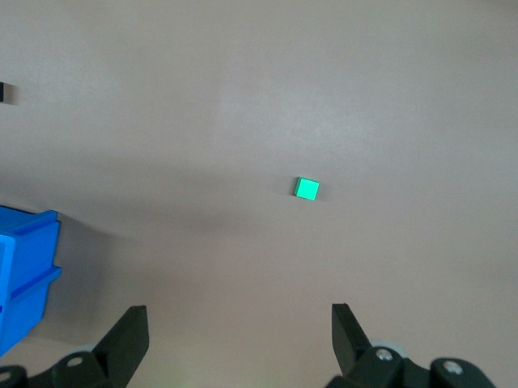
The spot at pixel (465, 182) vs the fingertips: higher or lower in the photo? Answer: In the photo, the spot at pixel (465, 182) appears higher than the fingertips.
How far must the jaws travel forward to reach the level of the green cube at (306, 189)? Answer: 0.431 meters or so.
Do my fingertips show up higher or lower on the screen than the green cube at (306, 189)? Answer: The fingertips are lower in the image.
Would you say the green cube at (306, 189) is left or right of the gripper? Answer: right
